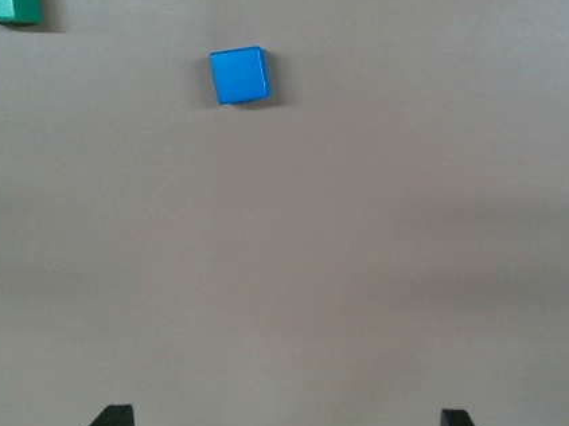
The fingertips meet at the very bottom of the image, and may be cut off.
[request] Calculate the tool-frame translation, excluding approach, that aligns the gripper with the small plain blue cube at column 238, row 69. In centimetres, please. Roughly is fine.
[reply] left by 7 / up by 18
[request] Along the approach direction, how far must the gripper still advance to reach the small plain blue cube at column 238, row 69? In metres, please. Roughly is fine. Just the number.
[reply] 0.37
